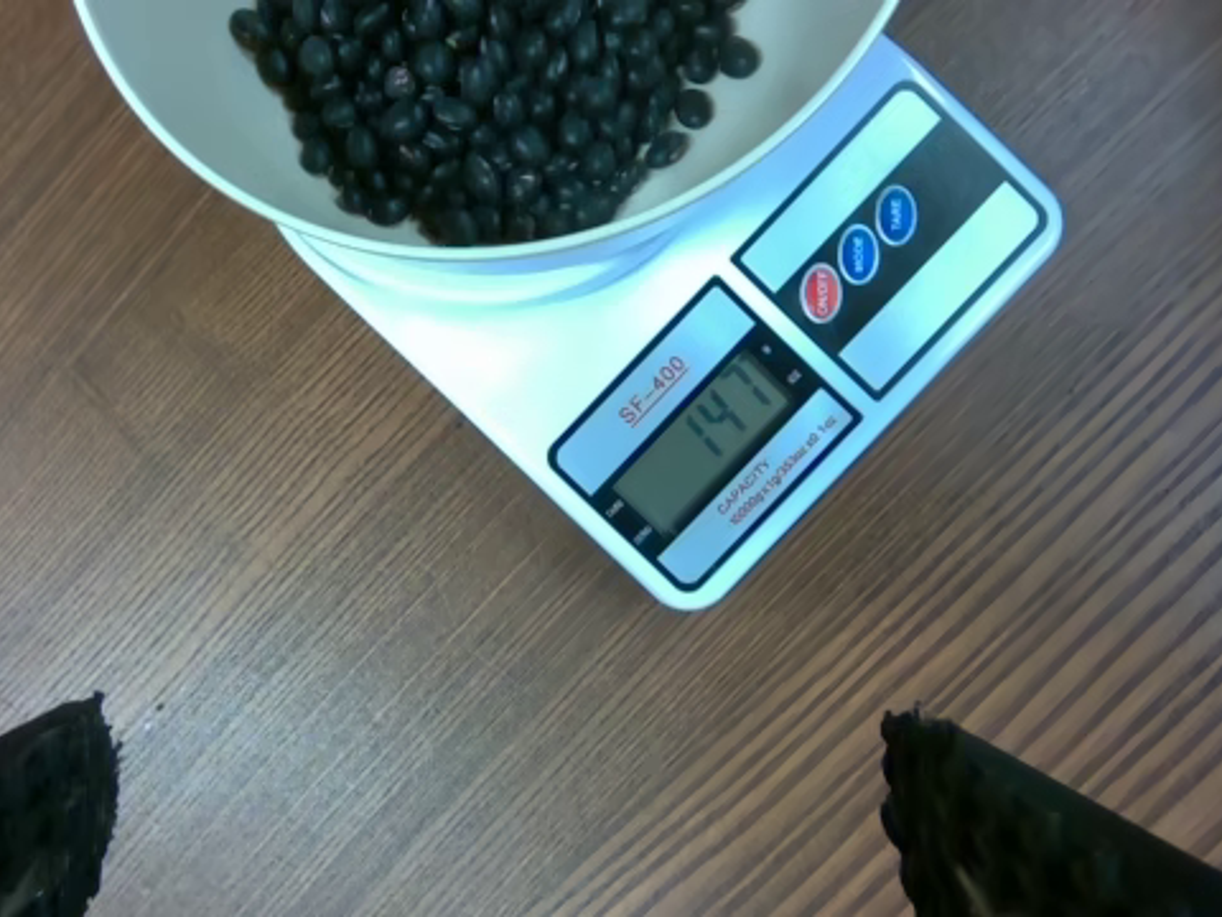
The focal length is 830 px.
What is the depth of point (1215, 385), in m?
0.230
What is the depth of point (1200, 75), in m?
0.234
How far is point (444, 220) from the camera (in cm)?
20.3
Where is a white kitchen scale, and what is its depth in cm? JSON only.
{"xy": [683, 390], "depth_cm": 22.3}
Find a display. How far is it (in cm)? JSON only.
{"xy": [734, 411], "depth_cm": 22.3}
